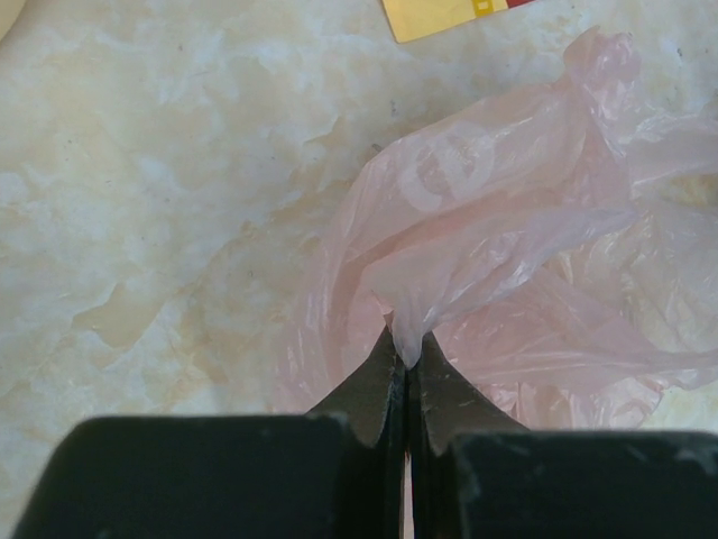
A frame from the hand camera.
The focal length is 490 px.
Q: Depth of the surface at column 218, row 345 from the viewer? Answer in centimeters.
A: 27.2 cm.
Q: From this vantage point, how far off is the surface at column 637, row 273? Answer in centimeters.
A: 30.2 cm.
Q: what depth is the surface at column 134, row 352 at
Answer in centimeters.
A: 26.4 cm.
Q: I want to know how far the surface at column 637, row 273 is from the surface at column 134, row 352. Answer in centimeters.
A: 30.5 cm.
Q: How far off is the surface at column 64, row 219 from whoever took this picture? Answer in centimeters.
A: 25.6 cm.
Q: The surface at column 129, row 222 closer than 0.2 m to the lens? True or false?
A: False.
